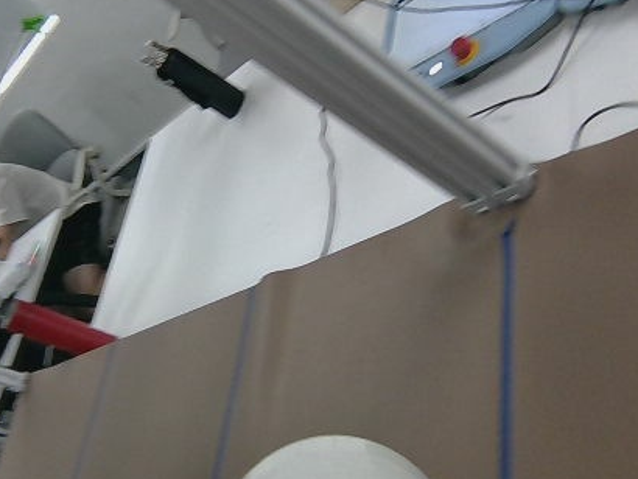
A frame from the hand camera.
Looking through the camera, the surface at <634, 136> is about 599mm away.
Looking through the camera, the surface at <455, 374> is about 637mm away.
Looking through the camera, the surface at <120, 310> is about 1549mm away.
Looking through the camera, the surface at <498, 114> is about 894mm away.
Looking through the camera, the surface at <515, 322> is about 611mm away.
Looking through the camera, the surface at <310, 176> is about 1182mm away.
